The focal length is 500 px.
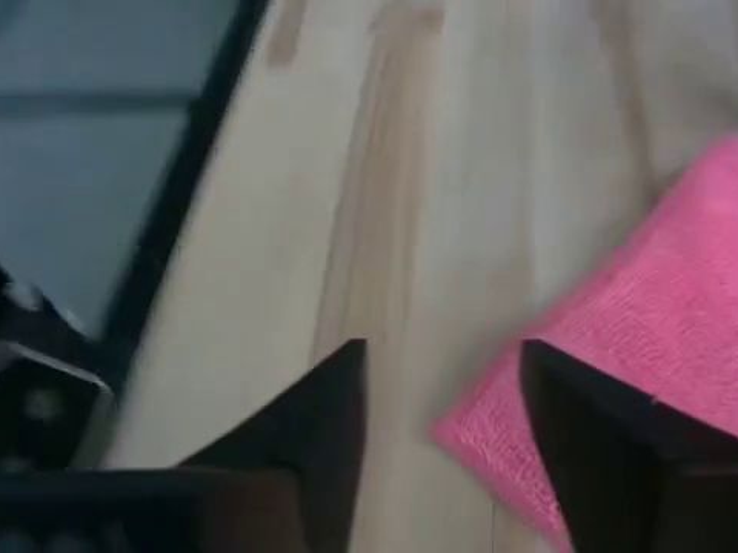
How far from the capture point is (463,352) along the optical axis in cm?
16.8

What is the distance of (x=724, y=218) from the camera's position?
0.169 meters

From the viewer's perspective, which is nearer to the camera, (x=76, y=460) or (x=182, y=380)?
(x=76, y=460)

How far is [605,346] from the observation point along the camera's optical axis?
157 millimetres

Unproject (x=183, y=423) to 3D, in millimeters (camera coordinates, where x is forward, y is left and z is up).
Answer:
(177, 63, -51)

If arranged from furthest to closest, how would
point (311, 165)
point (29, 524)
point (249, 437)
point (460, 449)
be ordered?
point (311, 165)
point (460, 449)
point (249, 437)
point (29, 524)

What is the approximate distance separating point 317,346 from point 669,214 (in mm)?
138

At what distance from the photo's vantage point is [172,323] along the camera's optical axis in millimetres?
198

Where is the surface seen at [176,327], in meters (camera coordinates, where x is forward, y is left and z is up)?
(0.197, 0.073, -0.020)

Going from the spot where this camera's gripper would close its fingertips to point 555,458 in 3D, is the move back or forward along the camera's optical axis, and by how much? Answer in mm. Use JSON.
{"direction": "back", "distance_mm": 21}

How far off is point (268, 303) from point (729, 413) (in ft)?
0.520

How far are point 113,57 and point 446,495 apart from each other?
29.3cm

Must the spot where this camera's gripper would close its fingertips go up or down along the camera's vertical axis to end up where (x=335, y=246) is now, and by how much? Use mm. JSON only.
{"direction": "up", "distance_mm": 31}

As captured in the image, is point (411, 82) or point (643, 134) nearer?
point (643, 134)

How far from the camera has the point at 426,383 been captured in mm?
166

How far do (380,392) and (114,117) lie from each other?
20.6 centimetres

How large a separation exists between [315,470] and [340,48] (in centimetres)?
24.5

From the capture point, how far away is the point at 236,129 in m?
0.244

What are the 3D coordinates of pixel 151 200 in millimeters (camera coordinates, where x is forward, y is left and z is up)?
(231, 97, 34)

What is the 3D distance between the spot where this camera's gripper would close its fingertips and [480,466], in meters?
0.059

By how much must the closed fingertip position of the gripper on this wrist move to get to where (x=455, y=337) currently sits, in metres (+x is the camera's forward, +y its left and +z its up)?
(0.064, -0.010, -0.002)

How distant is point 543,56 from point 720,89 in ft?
0.254

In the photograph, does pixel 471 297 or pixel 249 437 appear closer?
pixel 249 437

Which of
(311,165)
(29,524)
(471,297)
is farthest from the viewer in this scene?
(311,165)

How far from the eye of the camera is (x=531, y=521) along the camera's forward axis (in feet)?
0.458

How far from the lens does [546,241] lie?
181 millimetres

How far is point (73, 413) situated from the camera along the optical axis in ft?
0.521
